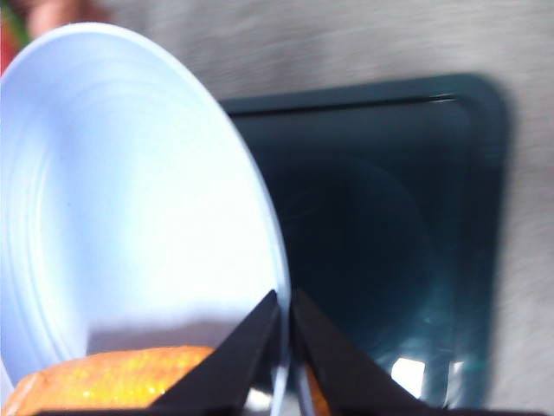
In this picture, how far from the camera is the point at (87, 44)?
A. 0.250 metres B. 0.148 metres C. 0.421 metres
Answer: B.
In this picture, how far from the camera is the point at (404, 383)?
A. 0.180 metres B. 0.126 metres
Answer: A.
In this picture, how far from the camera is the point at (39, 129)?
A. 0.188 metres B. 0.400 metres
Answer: A.
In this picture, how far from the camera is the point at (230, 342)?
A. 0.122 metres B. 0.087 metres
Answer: B.
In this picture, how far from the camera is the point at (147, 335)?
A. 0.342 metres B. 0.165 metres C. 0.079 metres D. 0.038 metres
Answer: B.
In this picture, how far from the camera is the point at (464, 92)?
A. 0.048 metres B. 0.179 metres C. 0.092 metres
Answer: B.
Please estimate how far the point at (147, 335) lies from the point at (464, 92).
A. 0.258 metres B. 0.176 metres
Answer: B.
